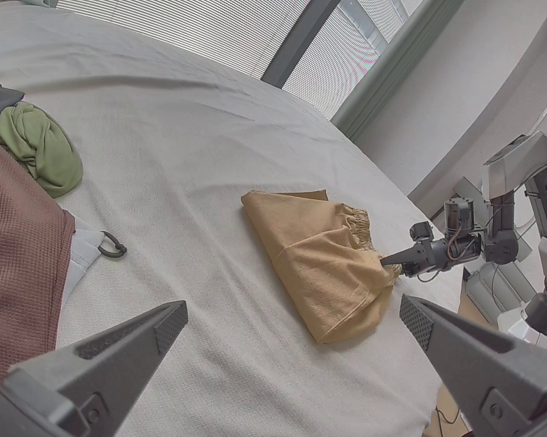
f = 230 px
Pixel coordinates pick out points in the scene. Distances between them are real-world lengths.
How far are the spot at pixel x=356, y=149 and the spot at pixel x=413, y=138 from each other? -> Looks like 3.3 ft.
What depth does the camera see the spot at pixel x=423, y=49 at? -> About 4.8 ft from the camera.
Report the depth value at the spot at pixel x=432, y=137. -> 5.4 ft from the camera.
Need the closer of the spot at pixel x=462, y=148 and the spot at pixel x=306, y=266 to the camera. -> The spot at pixel x=306, y=266 is closest.
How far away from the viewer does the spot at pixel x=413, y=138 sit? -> Around 5.8 ft.
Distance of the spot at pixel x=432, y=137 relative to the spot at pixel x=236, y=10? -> 6.0 ft or so.
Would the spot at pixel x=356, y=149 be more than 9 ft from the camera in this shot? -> no
